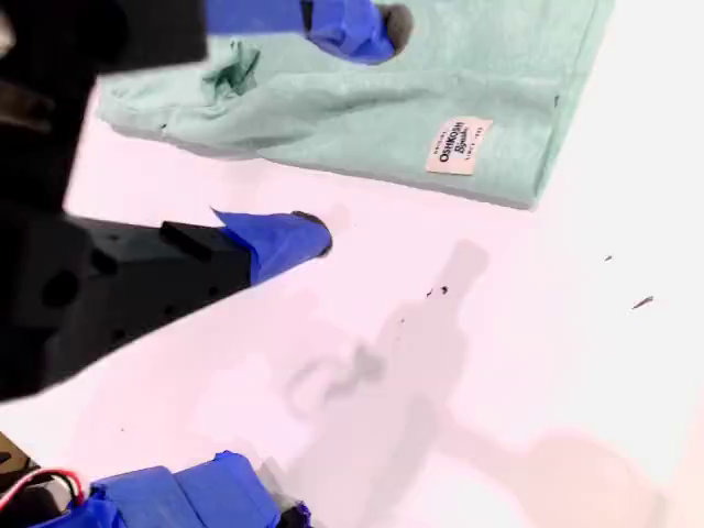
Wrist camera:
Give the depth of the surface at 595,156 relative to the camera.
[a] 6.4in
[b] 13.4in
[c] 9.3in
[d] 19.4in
a
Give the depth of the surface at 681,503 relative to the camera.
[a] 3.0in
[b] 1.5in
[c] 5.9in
c
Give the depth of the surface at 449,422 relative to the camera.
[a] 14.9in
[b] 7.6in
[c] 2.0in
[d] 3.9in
b
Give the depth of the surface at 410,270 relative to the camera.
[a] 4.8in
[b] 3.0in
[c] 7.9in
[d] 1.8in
c
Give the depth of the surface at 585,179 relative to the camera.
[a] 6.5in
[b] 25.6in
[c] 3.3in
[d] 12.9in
a
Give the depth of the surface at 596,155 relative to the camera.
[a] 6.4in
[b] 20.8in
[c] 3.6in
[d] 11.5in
a
